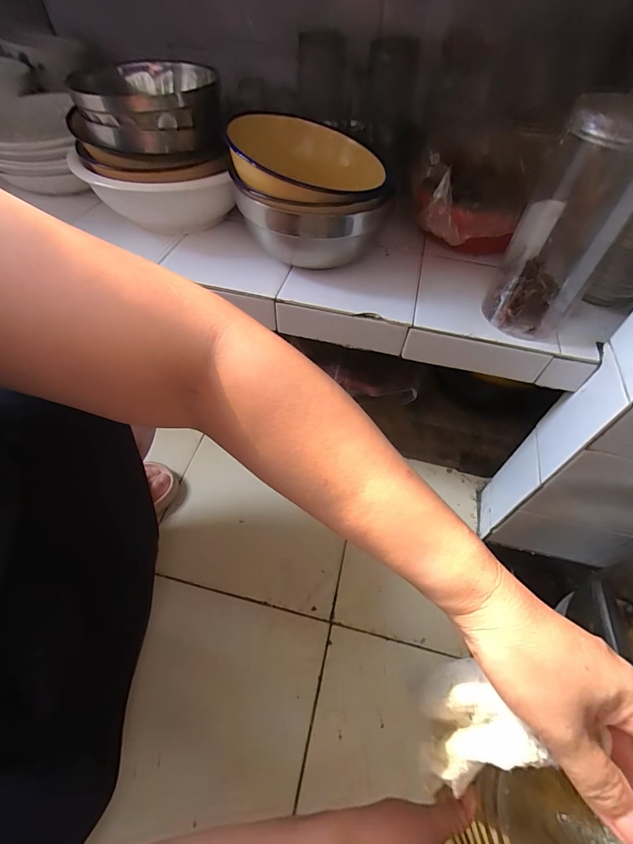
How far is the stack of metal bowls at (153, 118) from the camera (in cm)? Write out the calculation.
Edges: (73, 105), (220, 105)
Actual size ≈ 16.4 cm
Size in the image = 220 − 73 = 147 px
Focal length ≈ 380 px
Depth = focal length × actual size ÷ size in the image = 380 × 16.4 ÷ 147 = 42.4 cm
